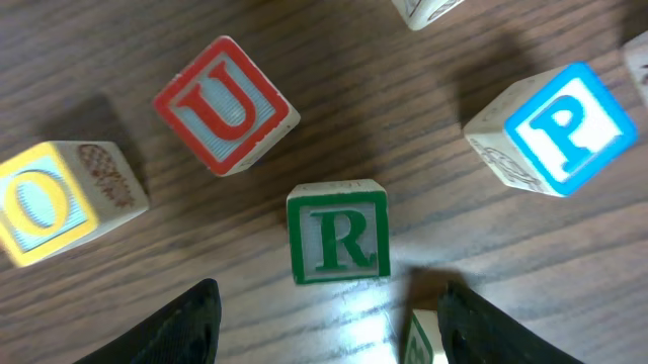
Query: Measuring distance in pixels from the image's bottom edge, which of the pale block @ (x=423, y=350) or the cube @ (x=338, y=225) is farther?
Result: the cube
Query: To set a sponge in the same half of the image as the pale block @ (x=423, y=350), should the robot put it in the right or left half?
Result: right
